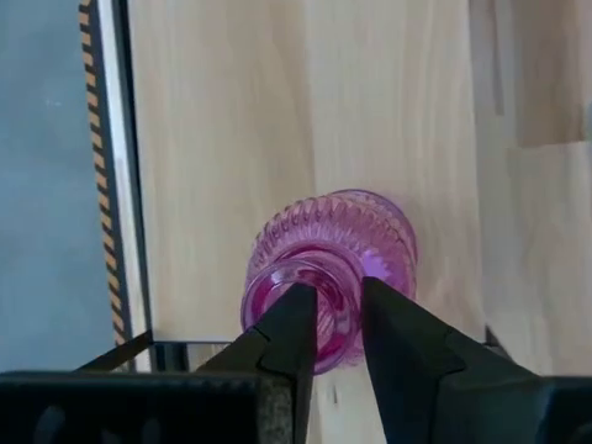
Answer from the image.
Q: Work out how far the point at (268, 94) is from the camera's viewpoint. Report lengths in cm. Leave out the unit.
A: 22.9
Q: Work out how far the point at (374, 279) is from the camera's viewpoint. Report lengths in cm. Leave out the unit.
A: 10.2
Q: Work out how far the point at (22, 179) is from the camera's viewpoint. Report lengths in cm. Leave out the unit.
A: 136.2
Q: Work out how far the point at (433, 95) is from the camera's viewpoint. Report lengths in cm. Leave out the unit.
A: 20.9
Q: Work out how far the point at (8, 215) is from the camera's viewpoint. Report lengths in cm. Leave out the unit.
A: 138.1
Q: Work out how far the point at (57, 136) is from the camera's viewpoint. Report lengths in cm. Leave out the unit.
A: 132.4
